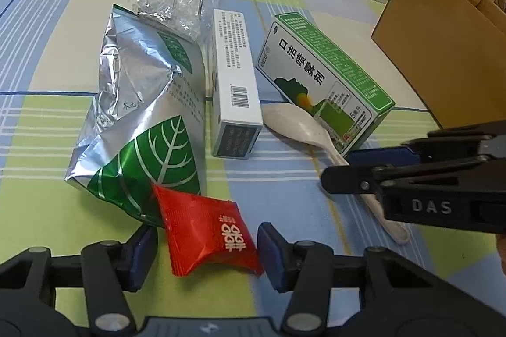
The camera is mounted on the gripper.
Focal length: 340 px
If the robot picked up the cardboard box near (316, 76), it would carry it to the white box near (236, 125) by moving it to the left in the frame.
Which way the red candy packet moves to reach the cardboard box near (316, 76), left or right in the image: right.
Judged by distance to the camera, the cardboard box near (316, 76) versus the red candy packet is farther.
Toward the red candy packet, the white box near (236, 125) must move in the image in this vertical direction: down.
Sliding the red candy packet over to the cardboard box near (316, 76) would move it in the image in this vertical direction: up.
